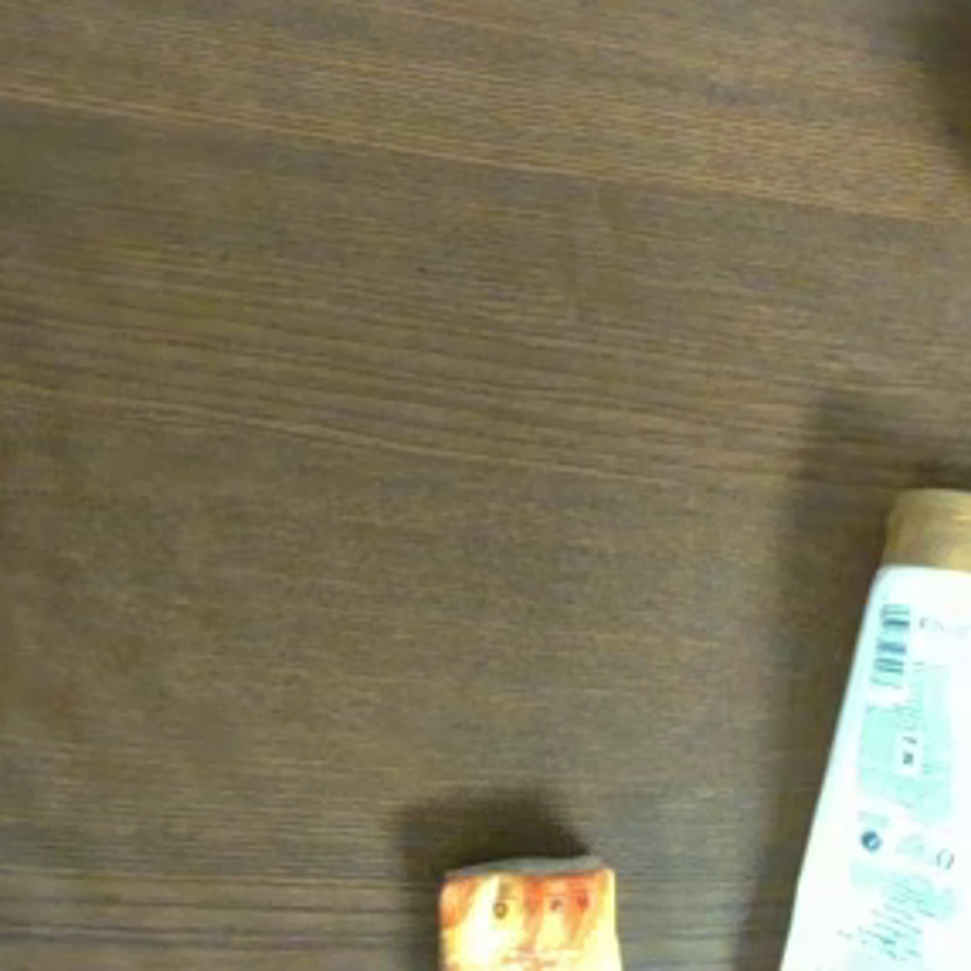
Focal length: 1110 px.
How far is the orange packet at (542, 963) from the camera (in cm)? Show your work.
True size ≈ 5.3 cm
Edge pixels: (442, 968), (618, 960)
Size in the image = √((618 − 442)² + (968 − 960)²) = 176 px
Distance = focal length × true size / size in the image = 1110 × 5.3 / 176 = 33.4 cm
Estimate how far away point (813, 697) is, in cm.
37.4
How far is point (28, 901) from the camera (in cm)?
34.0
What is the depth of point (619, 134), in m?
0.40
